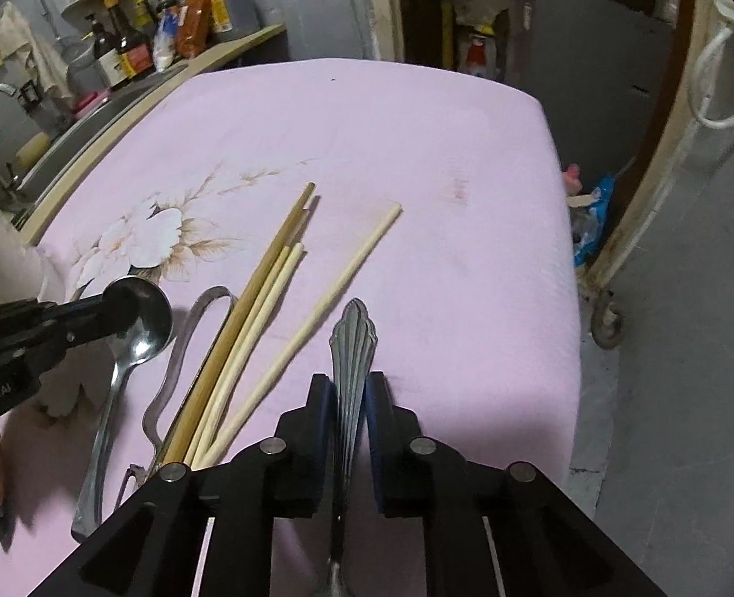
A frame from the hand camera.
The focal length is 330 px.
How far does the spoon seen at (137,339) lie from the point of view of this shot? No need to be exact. Around 14 cm
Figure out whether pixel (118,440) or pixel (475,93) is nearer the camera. Pixel (118,440)
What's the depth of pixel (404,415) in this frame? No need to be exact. Around 10 cm
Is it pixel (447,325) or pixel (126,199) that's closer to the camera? Pixel (447,325)
